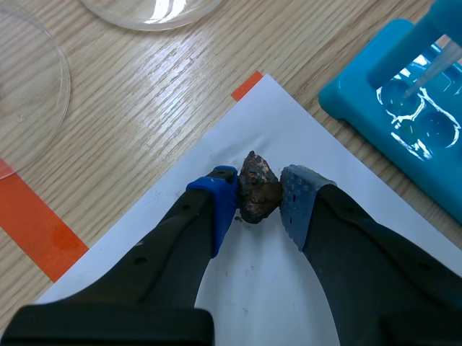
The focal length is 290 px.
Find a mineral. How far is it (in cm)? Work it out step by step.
Position in the image: (257, 186)
Edge pixels: (239, 187), (282, 189)
Apparent span = √((282 - 239)² + (189 - 187)²) = 43 px
Real span ≈ 2.0 cm
Distance from the camera = focal length × real span / apparent span = 290 × 2.0 / 43 = 13.5 cm
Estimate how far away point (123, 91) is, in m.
0.137
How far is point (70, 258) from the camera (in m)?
0.122
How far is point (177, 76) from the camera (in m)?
0.140
